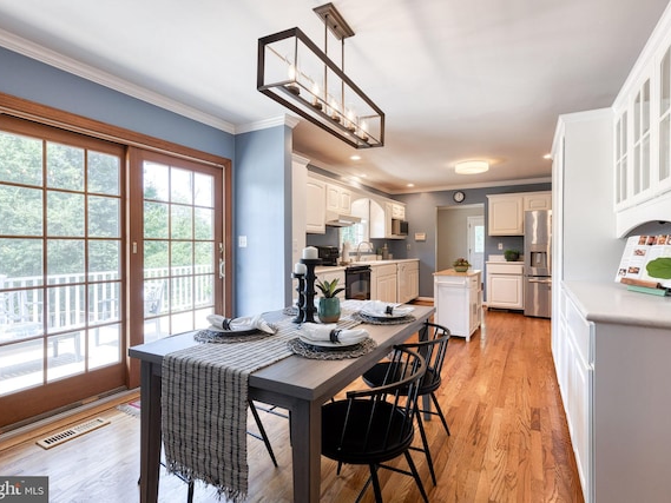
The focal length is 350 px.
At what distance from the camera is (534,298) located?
5.55 meters

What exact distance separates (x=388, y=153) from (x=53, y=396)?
4173mm

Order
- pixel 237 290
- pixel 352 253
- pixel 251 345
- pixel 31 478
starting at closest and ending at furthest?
pixel 251 345 → pixel 31 478 → pixel 237 290 → pixel 352 253

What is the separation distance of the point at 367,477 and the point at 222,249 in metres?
2.49

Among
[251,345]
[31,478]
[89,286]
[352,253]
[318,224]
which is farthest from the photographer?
[352,253]

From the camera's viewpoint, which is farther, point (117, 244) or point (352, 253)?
point (352, 253)

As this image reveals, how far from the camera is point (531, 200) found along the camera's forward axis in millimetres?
6007

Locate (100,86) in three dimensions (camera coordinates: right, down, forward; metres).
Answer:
(-1.70, -1.19, 2.57)

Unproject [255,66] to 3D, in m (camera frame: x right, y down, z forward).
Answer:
(-0.57, -1.31, 2.49)

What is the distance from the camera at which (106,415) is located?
8.26 ft

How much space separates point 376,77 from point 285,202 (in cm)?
139

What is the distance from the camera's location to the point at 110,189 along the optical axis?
9.07ft

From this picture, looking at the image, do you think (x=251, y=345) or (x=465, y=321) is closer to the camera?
(x=251, y=345)

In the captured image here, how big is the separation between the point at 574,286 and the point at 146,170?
3354 millimetres

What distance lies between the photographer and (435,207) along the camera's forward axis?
7.30m

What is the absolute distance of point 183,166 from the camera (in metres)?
3.24

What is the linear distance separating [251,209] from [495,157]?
3.46m

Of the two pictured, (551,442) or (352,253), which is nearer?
(551,442)

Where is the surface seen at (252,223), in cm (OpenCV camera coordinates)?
(-83, -29, 355)

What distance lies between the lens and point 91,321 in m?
2.68

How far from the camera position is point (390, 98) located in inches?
116

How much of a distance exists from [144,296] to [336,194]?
2.89 meters

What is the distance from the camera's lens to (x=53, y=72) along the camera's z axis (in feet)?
7.65
